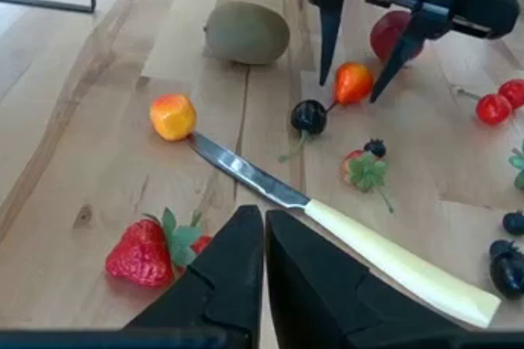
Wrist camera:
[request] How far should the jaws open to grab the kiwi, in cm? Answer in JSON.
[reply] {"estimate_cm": 4.8}
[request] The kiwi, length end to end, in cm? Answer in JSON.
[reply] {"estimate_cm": 7.1}
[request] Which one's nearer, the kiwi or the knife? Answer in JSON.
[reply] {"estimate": "knife"}
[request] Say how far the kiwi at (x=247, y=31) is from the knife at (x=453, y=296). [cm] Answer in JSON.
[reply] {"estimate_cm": 25.0}
